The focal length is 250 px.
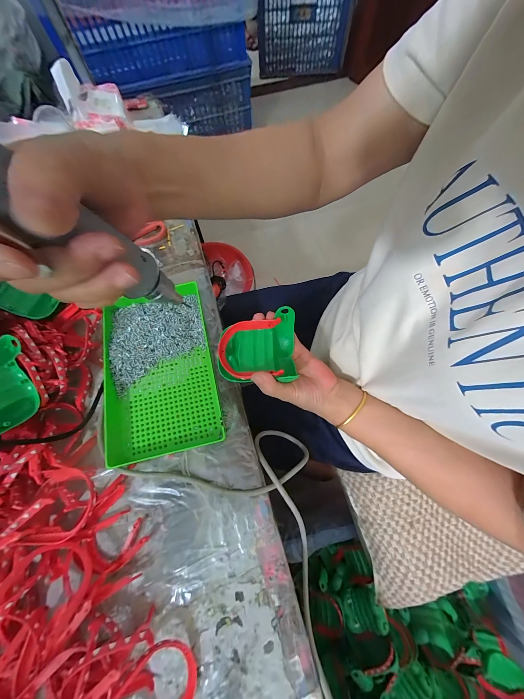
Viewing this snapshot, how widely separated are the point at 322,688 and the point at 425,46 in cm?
59.0

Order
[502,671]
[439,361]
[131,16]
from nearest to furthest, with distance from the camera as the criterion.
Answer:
[439,361] < [502,671] < [131,16]

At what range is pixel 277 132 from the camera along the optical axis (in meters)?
0.24

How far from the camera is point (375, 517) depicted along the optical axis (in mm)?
456

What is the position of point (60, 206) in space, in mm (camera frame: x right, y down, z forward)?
(-81, -57, 99)

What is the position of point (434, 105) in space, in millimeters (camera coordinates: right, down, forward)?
(128, -181, 183)

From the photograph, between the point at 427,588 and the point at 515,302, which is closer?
the point at 515,302

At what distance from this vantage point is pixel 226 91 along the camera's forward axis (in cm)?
147.3

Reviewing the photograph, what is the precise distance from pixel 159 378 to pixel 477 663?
0.98 m

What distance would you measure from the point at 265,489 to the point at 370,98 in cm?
42.7

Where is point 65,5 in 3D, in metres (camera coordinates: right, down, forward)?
(-0.968, -1.691, 1.215)

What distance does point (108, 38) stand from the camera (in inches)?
51.81

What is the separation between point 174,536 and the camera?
30.5cm

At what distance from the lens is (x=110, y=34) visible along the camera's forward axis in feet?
4.28

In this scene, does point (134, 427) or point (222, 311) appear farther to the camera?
point (222, 311)

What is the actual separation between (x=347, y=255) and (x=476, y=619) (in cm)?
138.6

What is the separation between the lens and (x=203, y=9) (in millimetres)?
1196

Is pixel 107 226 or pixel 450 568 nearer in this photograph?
pixel 107 226

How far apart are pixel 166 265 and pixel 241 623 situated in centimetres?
52.2

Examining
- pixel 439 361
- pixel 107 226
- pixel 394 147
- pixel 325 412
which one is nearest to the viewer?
pixel 107 226

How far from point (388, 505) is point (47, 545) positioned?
1.663 feet

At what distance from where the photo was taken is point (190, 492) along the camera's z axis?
323 mm

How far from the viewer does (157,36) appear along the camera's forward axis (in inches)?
51.41
